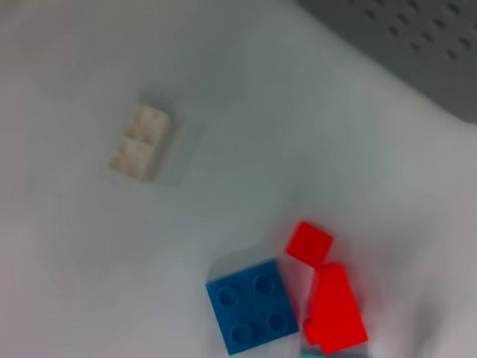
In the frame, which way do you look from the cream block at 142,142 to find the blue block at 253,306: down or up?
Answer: down
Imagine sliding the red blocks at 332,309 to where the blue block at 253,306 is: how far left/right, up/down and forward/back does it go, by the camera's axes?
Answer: 1.2 inches left, 0.0 inches up, 0.1 inches forward
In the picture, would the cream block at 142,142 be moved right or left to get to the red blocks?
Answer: right
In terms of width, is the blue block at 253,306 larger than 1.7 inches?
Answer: no
